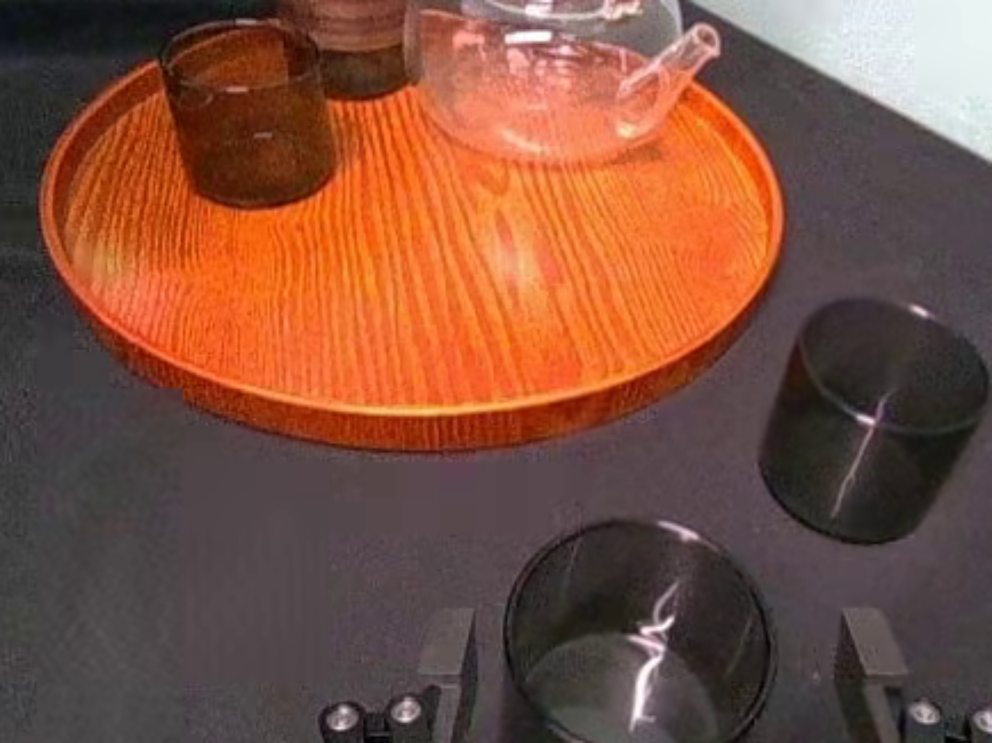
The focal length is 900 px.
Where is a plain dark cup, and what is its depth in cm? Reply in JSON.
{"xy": [883, 392], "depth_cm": 34.0}
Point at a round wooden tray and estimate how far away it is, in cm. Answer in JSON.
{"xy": [451, 300], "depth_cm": 37.3}
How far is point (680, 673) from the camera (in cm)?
26.3
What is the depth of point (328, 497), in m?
0.30
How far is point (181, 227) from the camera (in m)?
0.39
